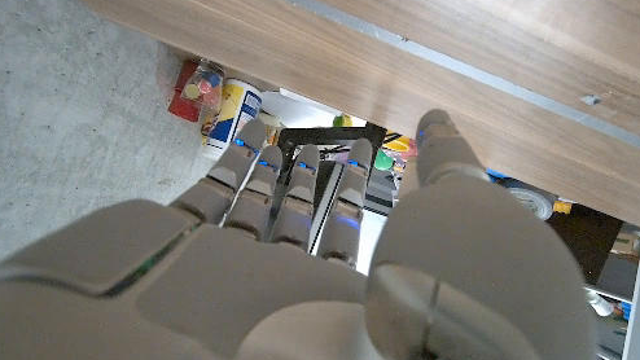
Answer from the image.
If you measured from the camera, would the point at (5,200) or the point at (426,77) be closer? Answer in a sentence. Of the point at (5,200) and the point at (426,77), the shallower in depth is the point at (426,77).
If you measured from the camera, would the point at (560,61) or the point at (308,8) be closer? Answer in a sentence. Of the point at (560,61) and the point at (308,8), the shallower in depth is the point at (560,61).
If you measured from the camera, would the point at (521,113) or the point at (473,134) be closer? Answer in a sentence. Of the point at (521,113) and the point at (473,134), the shallower in depth is the point at (521,113).
